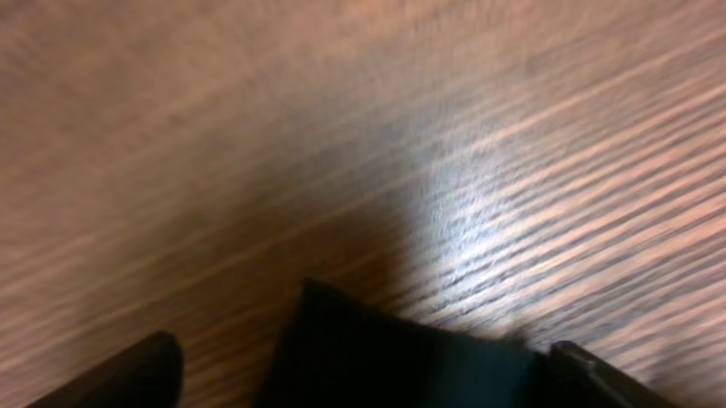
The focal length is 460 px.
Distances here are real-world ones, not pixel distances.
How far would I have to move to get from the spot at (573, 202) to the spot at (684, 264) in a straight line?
1.2 in

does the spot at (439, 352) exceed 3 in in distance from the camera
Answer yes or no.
yes

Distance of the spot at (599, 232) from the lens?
4.4 in

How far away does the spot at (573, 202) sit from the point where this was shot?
4.5 in

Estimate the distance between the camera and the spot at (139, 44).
4.8 in

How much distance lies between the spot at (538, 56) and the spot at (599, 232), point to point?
1.9 in

